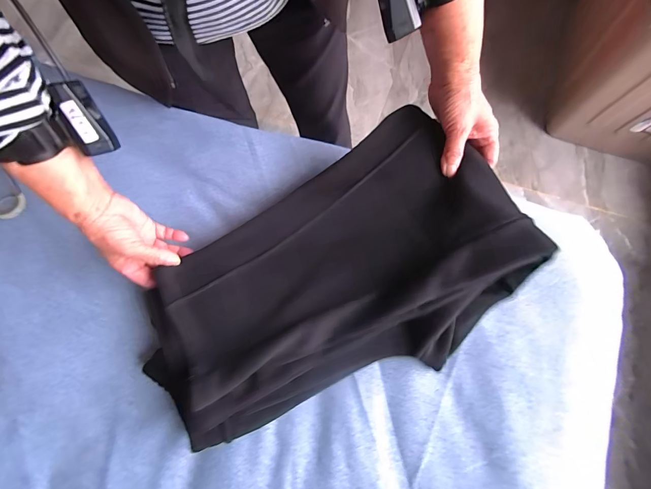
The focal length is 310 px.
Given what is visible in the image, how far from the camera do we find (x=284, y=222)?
42.1 centimetres

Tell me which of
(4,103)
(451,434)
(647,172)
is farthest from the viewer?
(647,172)

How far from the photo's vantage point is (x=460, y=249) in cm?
35.0

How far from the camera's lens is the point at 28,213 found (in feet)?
1.586

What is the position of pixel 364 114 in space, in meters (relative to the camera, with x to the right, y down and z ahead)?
(0.149, -0.490, 1.178)

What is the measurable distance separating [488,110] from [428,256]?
0.187 m

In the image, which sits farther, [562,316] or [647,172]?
[647,172]

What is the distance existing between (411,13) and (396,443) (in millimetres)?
487

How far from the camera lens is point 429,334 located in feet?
1.262

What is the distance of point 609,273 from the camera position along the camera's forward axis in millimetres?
458

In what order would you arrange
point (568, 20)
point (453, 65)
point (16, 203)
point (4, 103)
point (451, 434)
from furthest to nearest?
point (568, 20) > point (16, 203) > point (451, 434) > point (453, 65) > point (4, 103)

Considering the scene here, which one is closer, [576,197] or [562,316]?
[562,316]

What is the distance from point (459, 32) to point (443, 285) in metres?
0.267

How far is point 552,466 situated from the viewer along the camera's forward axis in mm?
357

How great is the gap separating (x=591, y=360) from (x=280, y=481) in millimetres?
416

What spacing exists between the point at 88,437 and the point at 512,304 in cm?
58.5

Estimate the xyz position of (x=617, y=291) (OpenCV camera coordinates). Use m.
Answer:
(0.415, 0.067, 0.444)

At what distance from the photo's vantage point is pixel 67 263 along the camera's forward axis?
0.470m

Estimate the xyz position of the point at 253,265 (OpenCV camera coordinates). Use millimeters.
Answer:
(-93, 26, 400)

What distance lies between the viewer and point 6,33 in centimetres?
27.2

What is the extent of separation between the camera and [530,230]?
1.143 feet

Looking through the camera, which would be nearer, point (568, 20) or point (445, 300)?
point (445, 300)

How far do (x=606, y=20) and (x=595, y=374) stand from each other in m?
1.032
